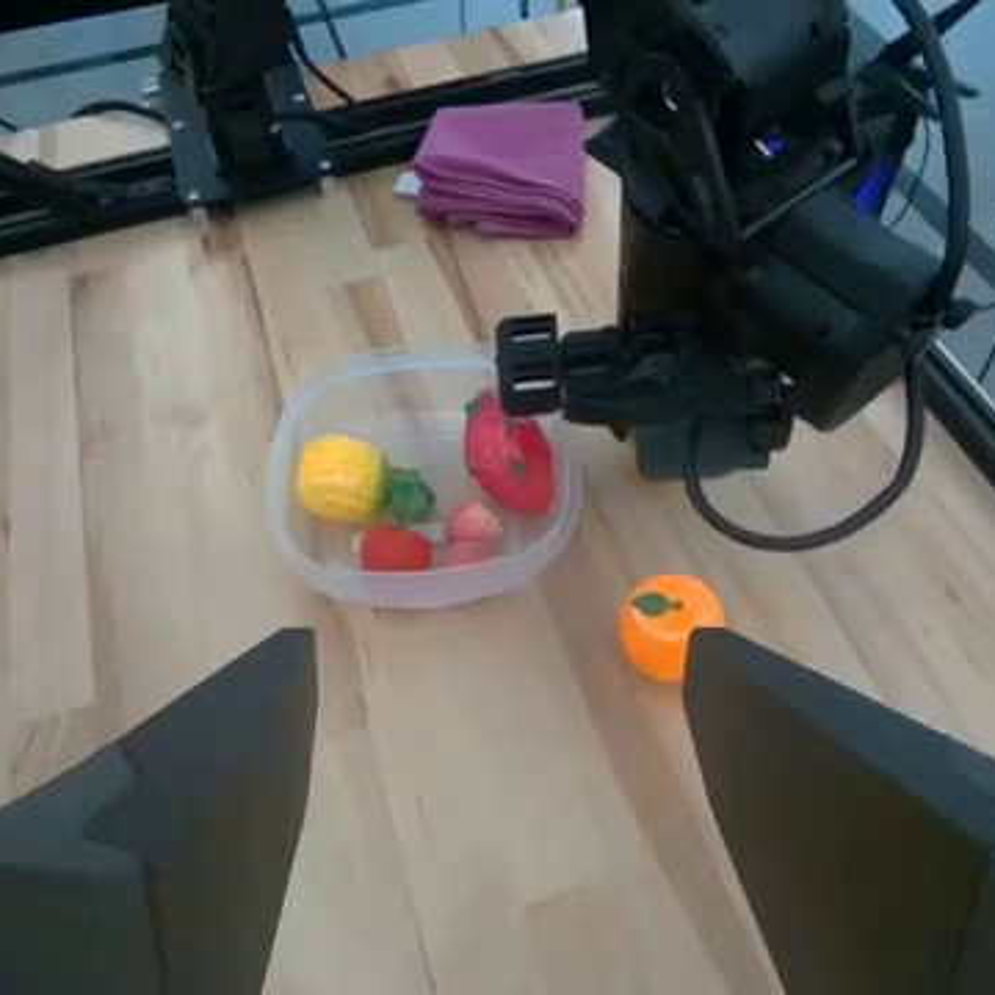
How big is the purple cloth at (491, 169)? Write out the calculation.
Real size ≈ 12.9 cm
Opposite edges: (415, 169), (584, 169)
Size in the image = 584 - 415 = 169 px
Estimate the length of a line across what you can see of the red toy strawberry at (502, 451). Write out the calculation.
Real size ≈ 4.9 cm
Opposite edges: (465, 451), (551, 451)
Size in the image = 551 - 465 = 86 px
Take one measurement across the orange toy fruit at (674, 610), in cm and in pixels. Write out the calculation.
Real size ≈ 5.3 cm
Opposite edges: (634, 664), (698, 580)
Size in the image = sqrt((698 - 634)^2 + (664 - 580)^2) = 106 px
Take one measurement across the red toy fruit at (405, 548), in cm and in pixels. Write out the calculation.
Real size ≈ 4.0 cm
Opposite edges: (360, 548), (432, 548)
Size in the image = 432 - 360 = 72 px
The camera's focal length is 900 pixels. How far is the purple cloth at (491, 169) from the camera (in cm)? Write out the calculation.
Depth = focal length * real size / size in the image = 900 * 12.9 / 169 = 68.7 cm
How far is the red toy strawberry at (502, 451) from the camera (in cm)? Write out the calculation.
Depth = focal length * real size / size in the image = 900 * 4.9 / 86 = 51.3 cm
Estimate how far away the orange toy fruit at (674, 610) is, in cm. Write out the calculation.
Depth = focal length * real size / size in the image = 900 * 5.3 / 106 = 45.0 cm
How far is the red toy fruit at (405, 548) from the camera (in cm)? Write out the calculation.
Depth = focal length * real size / size in the image = 900 * 4.0 / 72 = 50.0 cm
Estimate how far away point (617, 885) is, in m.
0.416
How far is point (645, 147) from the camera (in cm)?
32.9
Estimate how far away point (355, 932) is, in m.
0.412
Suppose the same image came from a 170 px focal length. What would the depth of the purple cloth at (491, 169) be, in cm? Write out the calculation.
Depth = focal length * real size / size in the image = 170 * 12.9 / 169 = 13.0 cm
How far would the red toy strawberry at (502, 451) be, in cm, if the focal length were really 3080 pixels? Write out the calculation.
Depth = focal length * real size / size in the image = 3080 * 4.9 / 86 = 175.5 cm
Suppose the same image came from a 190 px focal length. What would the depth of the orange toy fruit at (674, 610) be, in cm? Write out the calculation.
Depth = focal length * real size / size in the image = 190 * 5.3 / 106 = 9.5 cm
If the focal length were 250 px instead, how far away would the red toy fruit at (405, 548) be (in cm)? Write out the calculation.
Depth = focal length * real size / size in the image = 250 * 4.0 / 72 = 13.9 cm
